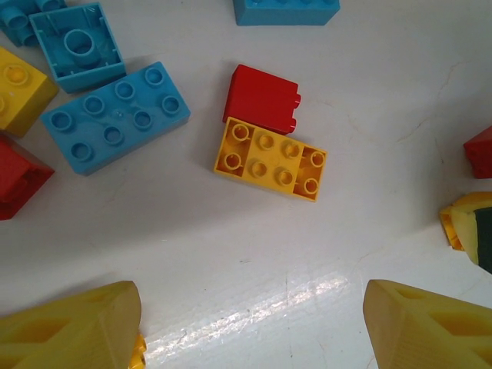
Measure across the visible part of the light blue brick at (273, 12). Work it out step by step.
True span ≈ 6.5 cm
Opposite edges: (235, 12), (336, 12)
Apparent span = 336 − 235 = 101 px
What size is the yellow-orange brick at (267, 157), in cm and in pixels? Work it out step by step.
True span ≈ 6.2 cm
Opposite edges: (221, 144), (322, 174)
Apparent span = √((322 − 221)² + (174 − 144)²) = 105 px
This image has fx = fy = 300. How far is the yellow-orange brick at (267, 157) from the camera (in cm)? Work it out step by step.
Depth = focal length × true span / apparent span = 300 × 6.2 / 105 = 17.7 cm
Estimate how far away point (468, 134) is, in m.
0.241
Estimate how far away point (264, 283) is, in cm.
18.6
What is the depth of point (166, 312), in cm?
16.9
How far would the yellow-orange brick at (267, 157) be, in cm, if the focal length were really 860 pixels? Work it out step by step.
Depth = focal length × true span / apparent span = 860 × 6.2 / 105 = 50.8 cm
